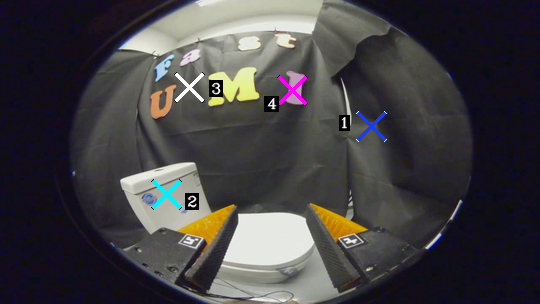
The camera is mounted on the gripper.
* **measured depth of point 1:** 57.6 centimetres
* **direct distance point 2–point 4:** 100.1 centimetres
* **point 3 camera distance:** 79.8 centimetres
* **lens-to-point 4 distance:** 86.3 centimetres
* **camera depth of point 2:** 35.2 centimetres
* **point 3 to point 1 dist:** 129.7 centimetres
